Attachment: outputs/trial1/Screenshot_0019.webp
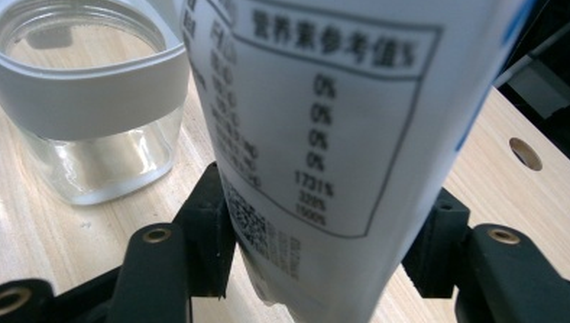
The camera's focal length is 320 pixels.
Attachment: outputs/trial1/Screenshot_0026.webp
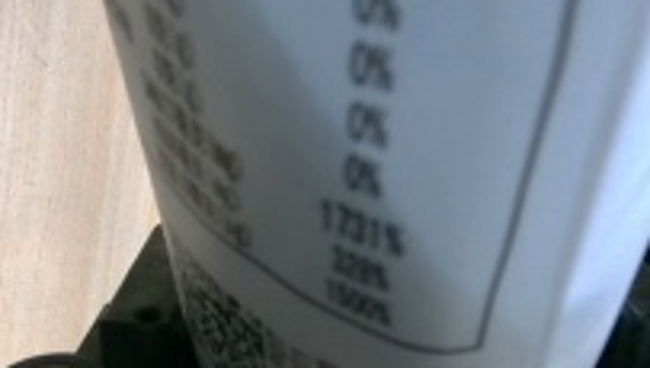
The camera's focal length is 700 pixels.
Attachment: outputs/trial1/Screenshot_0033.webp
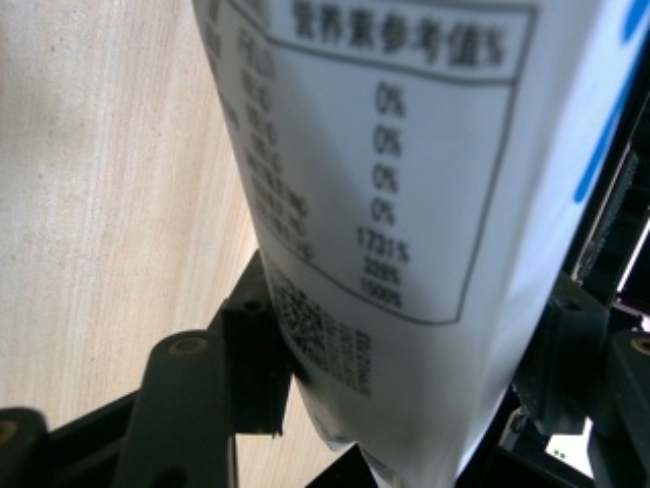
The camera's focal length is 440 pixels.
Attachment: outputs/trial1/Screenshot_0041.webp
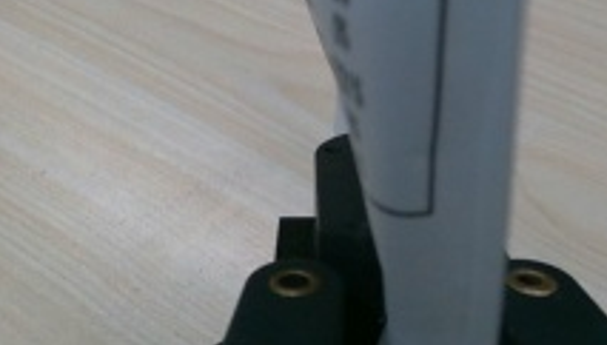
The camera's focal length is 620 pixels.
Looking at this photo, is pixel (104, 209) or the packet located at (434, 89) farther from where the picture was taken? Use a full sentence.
Seen from the camera, of pixel (104, 209) and the packet located at (434, 89) the further one is pixel (104, 209).
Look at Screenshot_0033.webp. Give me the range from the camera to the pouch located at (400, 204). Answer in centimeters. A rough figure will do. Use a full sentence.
The pouch located at (400, 204) sits 5 cm from the camera.
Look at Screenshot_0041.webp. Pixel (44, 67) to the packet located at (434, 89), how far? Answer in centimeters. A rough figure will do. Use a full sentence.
The 3D distance between pixel (44, 67) and the packet located at (434, 89) comes to 22 cm.
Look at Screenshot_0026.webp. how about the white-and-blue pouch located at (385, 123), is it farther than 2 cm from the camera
yes
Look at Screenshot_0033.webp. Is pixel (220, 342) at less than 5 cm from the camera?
no
